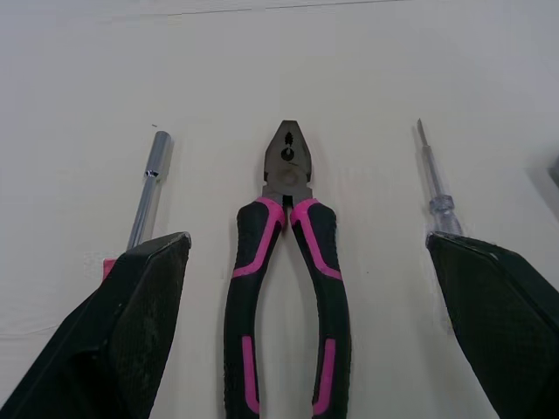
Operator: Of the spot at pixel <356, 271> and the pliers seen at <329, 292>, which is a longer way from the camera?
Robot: The spot at pixel <356, 271> is more distant.
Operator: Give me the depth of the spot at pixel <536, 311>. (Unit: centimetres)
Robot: Maybe 6.1 cm.
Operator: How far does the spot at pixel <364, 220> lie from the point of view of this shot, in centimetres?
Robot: Roughly 18.3 cm.
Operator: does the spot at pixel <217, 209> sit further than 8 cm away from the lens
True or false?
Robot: true
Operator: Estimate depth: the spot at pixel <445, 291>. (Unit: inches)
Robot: I'd estimate 3.7 in.
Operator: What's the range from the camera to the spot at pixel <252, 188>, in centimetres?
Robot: 19.4 cm from the camera.
